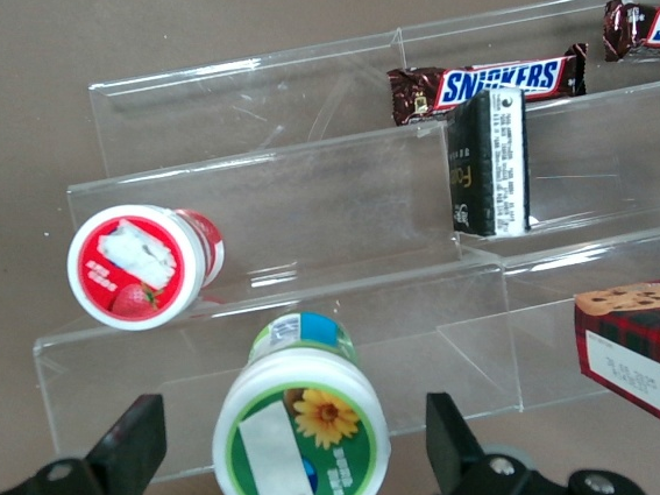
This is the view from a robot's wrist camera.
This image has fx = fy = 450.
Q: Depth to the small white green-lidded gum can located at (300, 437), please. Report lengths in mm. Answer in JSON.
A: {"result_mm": 133}
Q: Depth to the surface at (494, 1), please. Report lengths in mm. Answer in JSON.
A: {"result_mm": 358}
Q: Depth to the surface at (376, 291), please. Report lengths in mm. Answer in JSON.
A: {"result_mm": 219}
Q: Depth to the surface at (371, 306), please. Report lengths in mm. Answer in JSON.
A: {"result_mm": 219}
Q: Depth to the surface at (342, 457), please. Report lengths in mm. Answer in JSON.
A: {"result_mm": 134}
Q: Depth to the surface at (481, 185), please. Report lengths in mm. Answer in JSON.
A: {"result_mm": 226}
